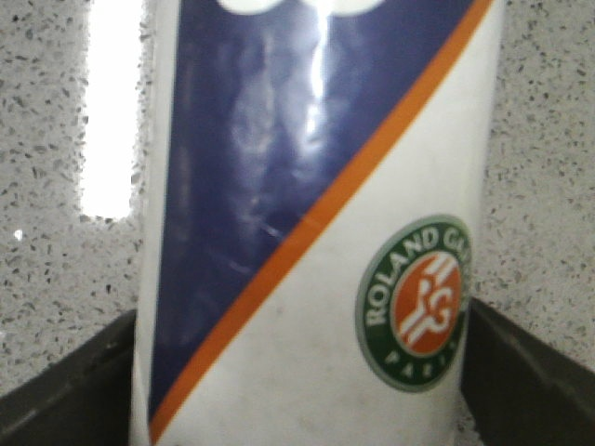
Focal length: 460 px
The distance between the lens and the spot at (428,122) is 2.7 inches.
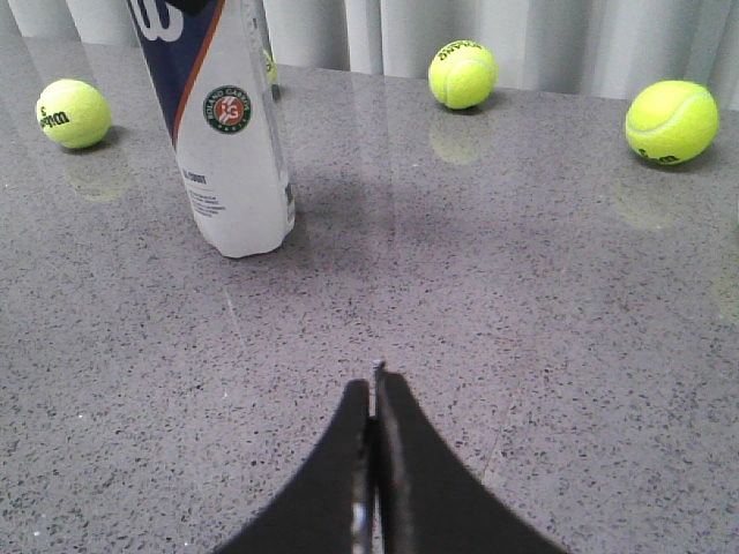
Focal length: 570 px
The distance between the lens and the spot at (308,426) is 11.9 inches.
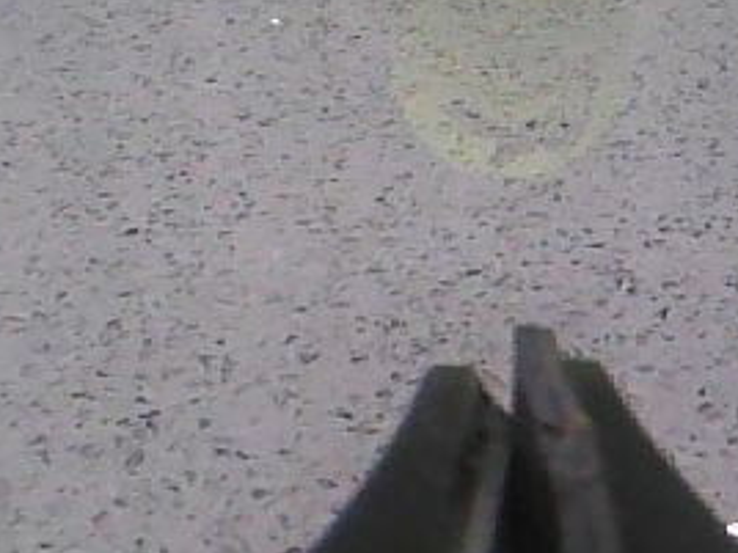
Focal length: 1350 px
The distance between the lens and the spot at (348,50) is 13.3 inches.
